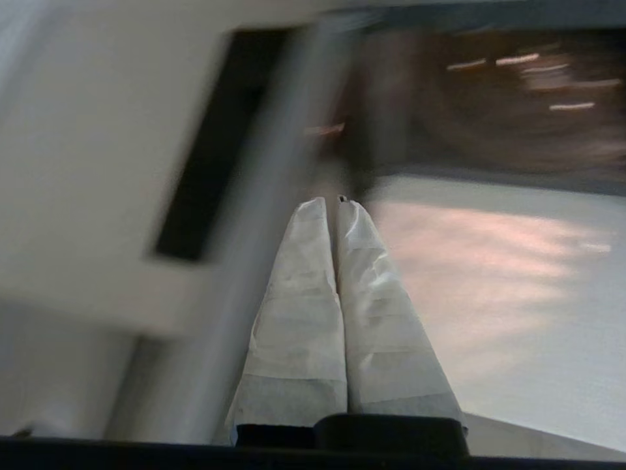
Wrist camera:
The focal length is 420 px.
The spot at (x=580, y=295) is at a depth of 46.3 centimeters.
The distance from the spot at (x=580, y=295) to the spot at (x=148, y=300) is 54.4 centimeters.
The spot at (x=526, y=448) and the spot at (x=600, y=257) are 21.7 centimeters apart.
